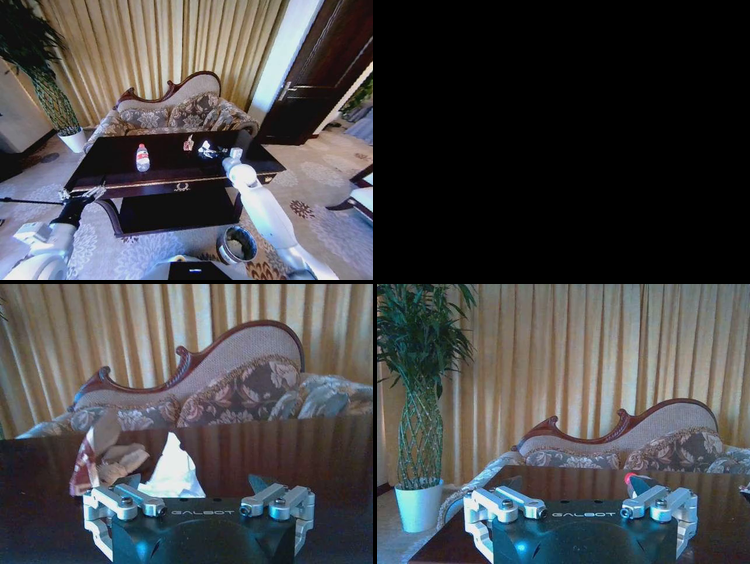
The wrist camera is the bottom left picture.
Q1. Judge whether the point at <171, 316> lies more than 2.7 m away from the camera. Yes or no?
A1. No.

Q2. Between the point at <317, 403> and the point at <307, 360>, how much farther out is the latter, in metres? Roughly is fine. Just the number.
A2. 1.2

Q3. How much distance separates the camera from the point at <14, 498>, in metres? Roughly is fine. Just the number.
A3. 0.3

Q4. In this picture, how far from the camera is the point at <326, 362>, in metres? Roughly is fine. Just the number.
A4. 2.0

